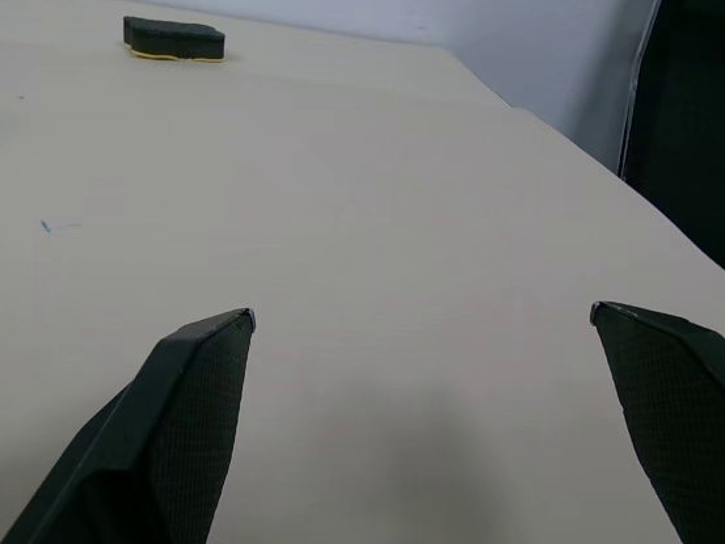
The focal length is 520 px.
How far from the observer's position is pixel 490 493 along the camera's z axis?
0.14m

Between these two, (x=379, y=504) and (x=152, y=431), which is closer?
(x=152, y=431)

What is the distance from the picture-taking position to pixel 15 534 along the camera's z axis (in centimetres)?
5.3

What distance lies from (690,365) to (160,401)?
0.07m

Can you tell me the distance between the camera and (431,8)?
645mm

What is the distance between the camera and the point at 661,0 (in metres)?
0.63

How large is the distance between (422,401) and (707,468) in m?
0.09

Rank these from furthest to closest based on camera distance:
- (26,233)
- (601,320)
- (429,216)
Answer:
(429,216), (26,233), (601,320)

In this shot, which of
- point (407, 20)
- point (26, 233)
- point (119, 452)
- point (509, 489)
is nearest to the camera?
point (119, 452)

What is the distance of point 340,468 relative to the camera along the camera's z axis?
0.13 m

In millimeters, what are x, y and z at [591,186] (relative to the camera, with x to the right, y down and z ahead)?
(162, -60, 362)

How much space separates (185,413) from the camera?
0.234 feet

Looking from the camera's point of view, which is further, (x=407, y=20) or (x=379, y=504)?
(x=407, y=20)

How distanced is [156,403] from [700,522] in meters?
0.08

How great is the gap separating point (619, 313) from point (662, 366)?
0.054 feet

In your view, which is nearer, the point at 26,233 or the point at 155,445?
the point at 155,445

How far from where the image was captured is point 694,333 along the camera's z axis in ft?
0.25

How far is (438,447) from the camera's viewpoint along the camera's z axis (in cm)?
14.5

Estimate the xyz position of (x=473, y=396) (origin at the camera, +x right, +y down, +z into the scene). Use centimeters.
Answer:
(3.5, 3.9, 16.0)

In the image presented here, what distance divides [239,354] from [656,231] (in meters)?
0.30

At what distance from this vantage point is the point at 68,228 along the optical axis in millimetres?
200

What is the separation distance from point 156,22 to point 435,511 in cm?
43.8

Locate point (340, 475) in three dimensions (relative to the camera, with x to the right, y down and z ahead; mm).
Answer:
(-6, 52, 130)
